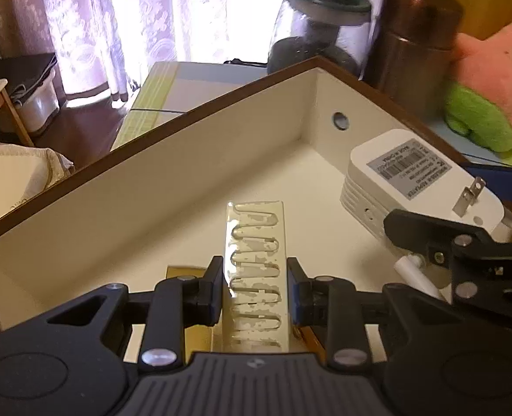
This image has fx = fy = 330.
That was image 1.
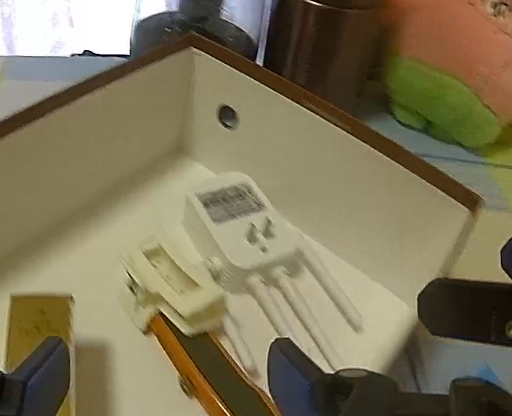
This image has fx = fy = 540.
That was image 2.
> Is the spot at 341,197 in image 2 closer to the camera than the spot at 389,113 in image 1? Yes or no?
no
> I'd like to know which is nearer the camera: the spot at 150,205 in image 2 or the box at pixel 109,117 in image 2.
the box at pixel 109,117 in image 2
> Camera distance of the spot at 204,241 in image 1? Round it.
12 in
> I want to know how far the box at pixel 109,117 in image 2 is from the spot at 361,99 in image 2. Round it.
13 in
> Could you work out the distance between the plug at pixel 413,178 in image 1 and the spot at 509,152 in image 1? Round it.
17 in
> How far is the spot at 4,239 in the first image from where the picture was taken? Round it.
7 in
